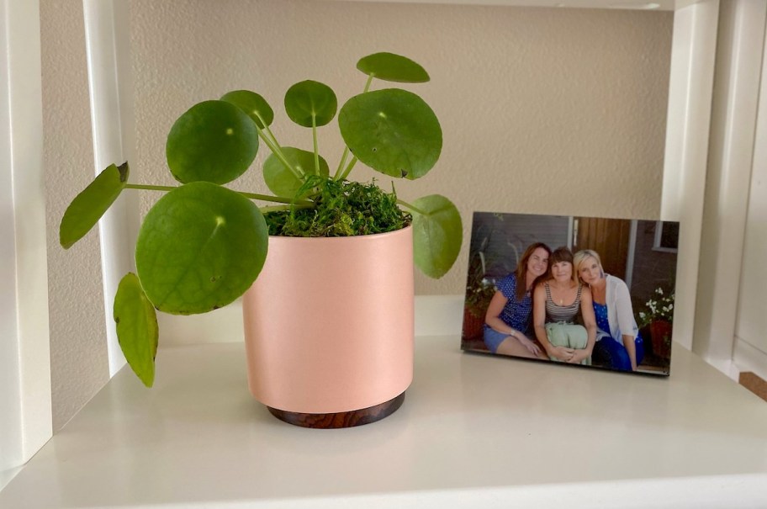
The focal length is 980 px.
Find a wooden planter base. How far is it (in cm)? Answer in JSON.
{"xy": [341, 416], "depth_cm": 73.2}
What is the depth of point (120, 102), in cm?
85.2
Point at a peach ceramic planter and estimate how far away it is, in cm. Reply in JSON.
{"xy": [332, 329], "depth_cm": 70.5}
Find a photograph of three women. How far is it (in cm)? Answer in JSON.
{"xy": [572, 289], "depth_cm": 86.5}
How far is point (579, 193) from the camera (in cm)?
103.9
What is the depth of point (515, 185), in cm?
103.5
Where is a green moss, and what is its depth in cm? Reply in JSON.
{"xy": [341, 212], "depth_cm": 71.0}
